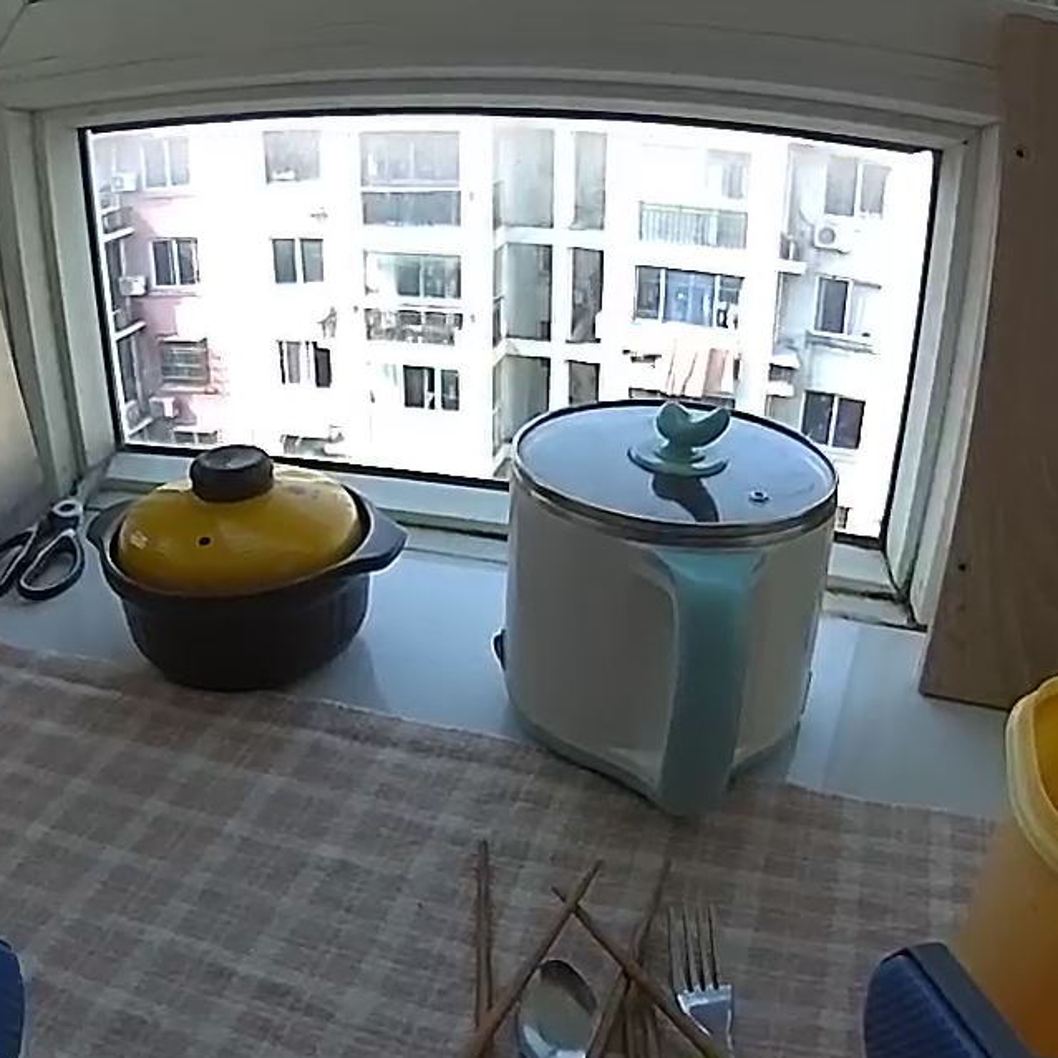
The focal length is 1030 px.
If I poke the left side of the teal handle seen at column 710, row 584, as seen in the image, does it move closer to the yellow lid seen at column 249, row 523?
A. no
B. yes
A
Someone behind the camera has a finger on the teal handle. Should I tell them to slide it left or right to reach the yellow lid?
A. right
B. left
B
